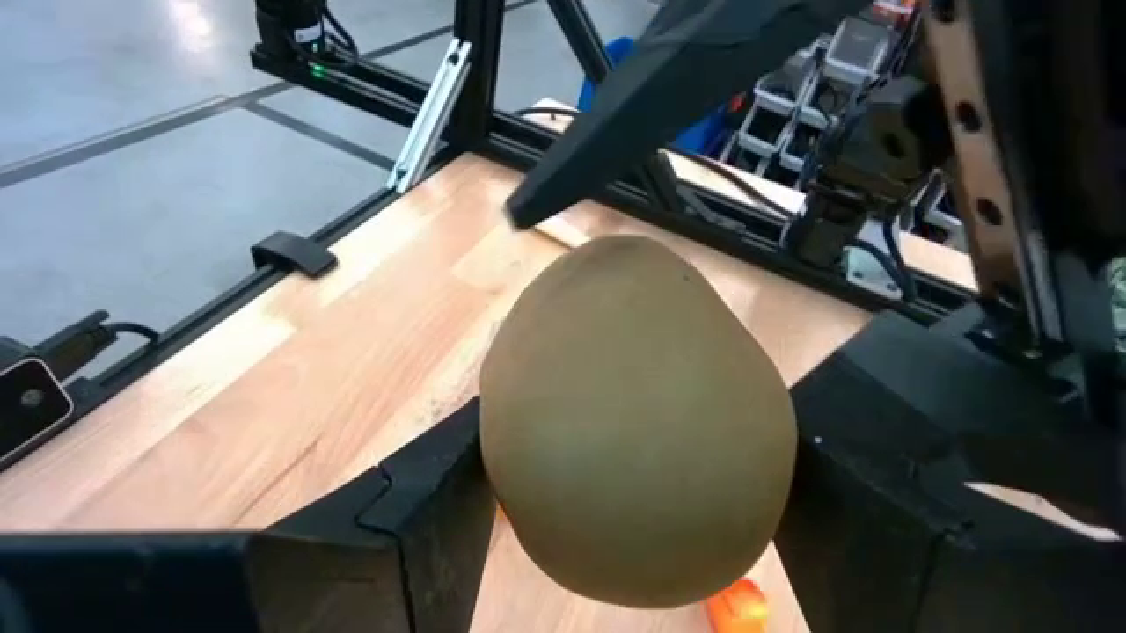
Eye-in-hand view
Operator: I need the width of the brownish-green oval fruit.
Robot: ~4.2 centimetres
